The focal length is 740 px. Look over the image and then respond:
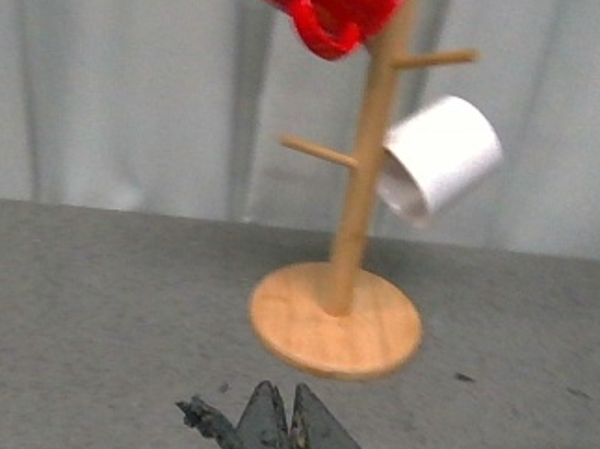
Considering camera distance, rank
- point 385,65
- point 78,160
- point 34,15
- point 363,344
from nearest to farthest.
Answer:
point 385,65, point 363,344, point 34,15, point 78,160

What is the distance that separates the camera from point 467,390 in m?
0.537

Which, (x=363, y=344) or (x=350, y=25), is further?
(x=363, y=344)

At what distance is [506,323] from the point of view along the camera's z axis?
2.017 ft

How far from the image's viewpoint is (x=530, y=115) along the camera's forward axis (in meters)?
0.652

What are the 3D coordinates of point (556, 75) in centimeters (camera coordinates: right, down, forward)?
(20.3, -11.9, 63.6)

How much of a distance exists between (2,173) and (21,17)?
148 millimetres

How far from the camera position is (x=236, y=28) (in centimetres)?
60.4

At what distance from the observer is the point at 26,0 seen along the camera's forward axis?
0.596m

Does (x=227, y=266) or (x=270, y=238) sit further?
(x=270, y=238)

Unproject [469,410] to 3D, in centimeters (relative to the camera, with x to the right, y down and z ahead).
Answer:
(11.4, 12.8, 51.8)

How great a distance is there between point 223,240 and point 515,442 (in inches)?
11.62

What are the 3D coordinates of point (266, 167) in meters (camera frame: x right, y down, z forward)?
(-0.031, -0.049, 0.663)

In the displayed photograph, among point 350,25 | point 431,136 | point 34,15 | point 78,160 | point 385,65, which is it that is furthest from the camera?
point 78,160

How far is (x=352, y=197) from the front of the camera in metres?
0.517

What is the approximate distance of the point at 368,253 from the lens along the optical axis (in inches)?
26.72

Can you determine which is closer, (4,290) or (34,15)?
(4,290)

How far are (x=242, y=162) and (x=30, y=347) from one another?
0.849 ft

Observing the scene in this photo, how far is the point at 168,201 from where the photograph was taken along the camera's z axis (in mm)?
683

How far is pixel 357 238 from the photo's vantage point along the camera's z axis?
0.534 m

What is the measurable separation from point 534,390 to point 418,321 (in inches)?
3.70

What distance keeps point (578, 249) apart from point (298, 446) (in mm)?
682

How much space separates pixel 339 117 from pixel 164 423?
0.299m
